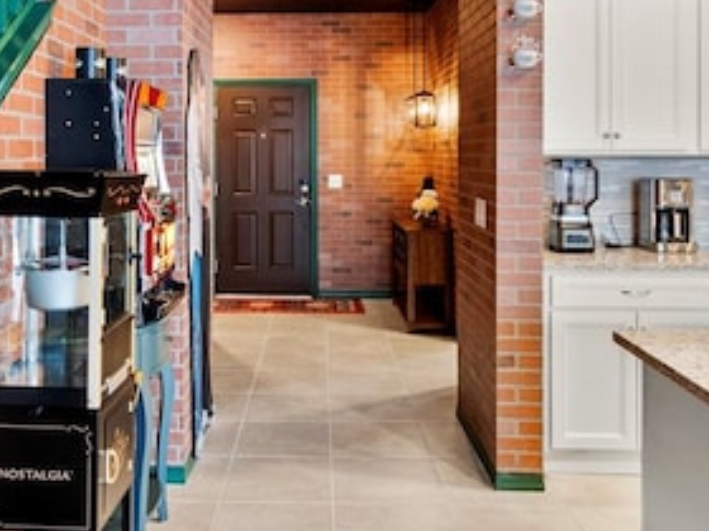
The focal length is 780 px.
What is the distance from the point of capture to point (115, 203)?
188cm

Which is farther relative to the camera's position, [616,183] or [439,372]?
[439,372]

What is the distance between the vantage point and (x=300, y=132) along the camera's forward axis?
7.49m

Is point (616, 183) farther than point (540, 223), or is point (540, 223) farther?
point (616, 183)

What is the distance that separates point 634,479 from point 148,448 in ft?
7.11

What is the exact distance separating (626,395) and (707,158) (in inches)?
53.0

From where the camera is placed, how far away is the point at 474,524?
3154 millimetres

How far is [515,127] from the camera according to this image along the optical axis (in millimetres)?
3372

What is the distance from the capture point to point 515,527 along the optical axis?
316 centimetres

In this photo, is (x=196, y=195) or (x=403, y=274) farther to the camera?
(x=403, y=274)

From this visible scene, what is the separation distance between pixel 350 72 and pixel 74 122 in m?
5.46

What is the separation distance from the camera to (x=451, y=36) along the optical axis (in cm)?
638

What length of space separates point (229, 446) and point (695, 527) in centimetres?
237

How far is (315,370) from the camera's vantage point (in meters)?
5.15

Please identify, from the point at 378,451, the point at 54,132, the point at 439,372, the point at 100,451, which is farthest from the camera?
the point at 439,372

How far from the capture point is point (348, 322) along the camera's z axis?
6579mm

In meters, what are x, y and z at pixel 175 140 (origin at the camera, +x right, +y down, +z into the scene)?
(-0.79, -0.56, 3.33)

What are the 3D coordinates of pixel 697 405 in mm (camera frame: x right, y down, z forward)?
(768, 306, 1885)

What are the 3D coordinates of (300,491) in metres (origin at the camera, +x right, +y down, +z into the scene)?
(-0.24, 0.92, 3.34)

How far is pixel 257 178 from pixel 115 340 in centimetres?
565

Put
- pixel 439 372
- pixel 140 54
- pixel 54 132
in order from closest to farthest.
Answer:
pixel 54 132 < pixel 140 54 < pixel 439 372

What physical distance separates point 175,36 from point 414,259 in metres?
3.41

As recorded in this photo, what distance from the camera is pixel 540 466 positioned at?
3486 mm
